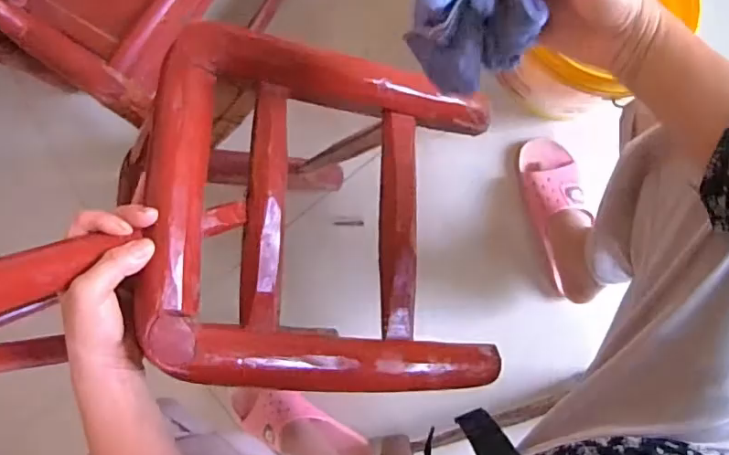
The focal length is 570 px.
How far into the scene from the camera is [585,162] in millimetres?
807

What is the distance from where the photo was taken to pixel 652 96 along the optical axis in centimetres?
32.6

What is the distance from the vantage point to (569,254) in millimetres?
726

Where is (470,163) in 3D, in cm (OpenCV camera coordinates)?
(16.1, -9.6, 84.4)

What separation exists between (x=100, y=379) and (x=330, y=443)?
494mm

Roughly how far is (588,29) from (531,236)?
0.542m

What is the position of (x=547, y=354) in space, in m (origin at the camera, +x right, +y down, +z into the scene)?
(0.279, 0.198, 0.818)

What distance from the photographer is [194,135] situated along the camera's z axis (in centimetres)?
39.2

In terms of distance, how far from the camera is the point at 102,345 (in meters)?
0.351

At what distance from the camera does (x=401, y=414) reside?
2.705 feet

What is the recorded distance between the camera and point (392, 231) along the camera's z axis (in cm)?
47.7

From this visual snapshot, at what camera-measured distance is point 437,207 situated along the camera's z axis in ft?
2.800

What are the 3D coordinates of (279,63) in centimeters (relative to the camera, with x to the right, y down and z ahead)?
(-6.8, -13.3, 43.9)

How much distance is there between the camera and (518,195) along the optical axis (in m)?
0.839
